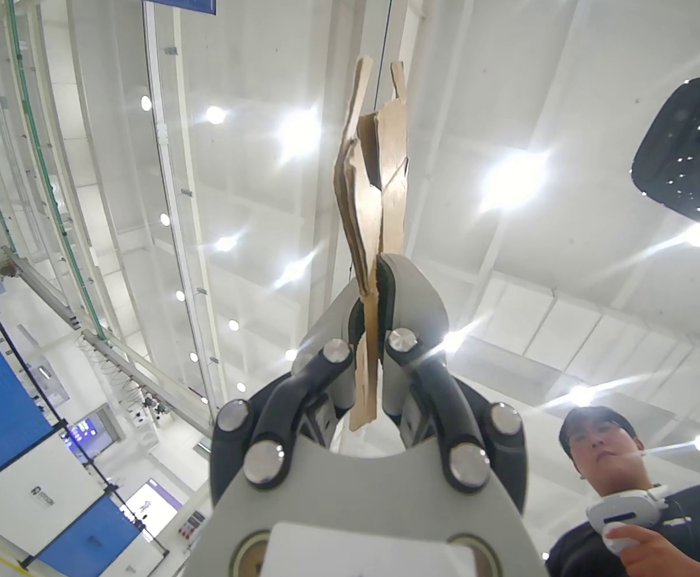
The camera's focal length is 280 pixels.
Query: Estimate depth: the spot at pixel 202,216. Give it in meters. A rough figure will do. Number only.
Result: 4.4
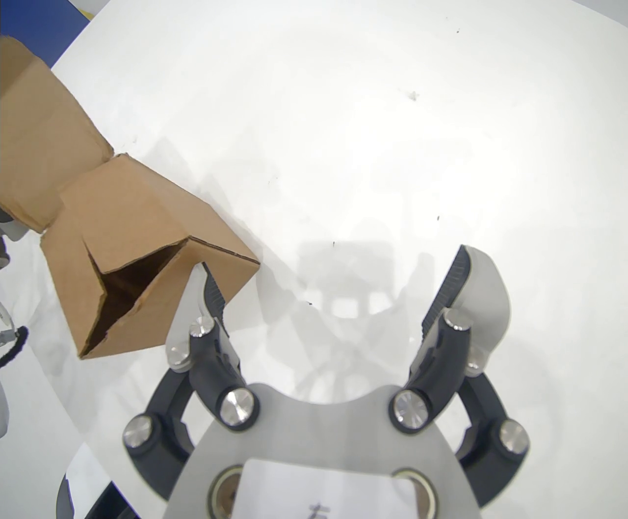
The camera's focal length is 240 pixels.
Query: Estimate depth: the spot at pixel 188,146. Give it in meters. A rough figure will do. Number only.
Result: 0.2
